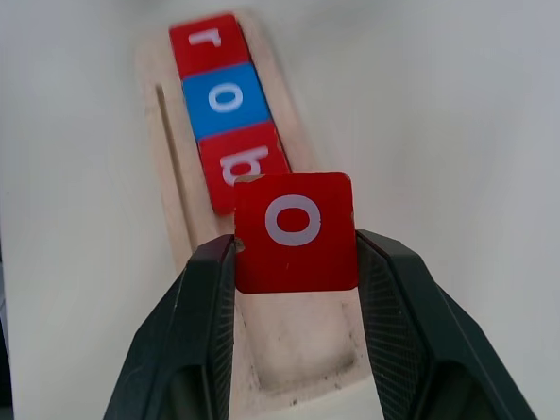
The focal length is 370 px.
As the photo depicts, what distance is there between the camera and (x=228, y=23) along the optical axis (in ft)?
0.592

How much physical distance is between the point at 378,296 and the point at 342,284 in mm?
16

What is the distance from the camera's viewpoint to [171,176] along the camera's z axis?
0.507ft

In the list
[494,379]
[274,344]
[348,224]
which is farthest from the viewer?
[274,344]

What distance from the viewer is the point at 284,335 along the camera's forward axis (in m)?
0.139

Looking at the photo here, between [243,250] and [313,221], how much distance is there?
0.064 feet

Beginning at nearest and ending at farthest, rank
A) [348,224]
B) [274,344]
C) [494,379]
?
[494,379] < [348,224] < [274,344]

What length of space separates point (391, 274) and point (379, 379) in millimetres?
27

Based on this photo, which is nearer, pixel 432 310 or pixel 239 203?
pixel 432 310

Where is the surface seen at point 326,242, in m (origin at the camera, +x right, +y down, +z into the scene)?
(0.012, 0.008, 0.096)

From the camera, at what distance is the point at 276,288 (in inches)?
3.72

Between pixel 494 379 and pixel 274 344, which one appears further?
pixel 274 344

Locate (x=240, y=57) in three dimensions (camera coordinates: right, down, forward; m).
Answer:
(-0.018, -0.071, 0.172)

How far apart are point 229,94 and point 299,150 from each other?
3.9cm

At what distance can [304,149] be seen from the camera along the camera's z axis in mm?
167

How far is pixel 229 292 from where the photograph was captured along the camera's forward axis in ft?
0.273

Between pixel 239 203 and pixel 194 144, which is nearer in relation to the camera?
pixel 239 203

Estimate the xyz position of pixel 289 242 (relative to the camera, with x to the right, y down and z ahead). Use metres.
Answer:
(0.002, 0.008, 0.096)

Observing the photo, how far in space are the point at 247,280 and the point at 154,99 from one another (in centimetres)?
11.2

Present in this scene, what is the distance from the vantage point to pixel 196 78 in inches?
6.58

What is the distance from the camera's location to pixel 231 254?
9.2 centimetres

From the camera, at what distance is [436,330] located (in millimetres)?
61

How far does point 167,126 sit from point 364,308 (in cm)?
11.8
